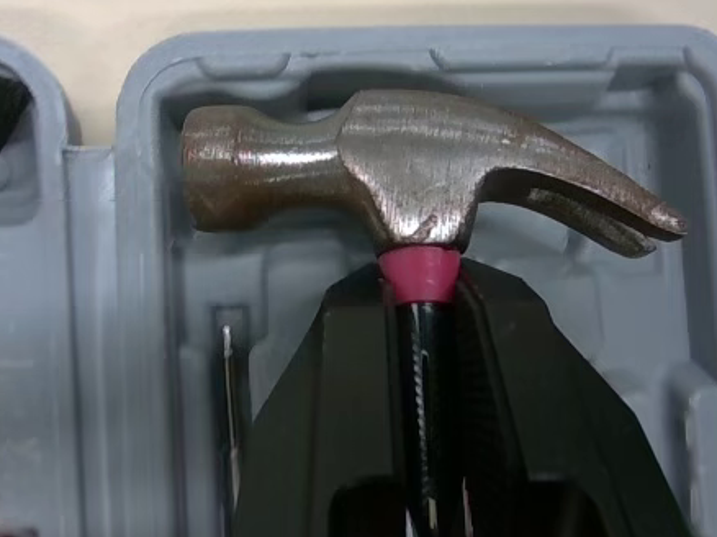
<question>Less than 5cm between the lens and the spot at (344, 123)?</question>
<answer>nope</answer>
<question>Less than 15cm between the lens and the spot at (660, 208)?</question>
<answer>yep</answer>
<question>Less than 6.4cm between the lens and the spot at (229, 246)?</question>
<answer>nope</answer>
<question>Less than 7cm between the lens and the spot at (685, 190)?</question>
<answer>nope</answer>
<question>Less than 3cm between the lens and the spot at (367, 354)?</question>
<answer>nope</answer>
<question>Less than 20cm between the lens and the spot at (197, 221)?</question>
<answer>yep</answer>
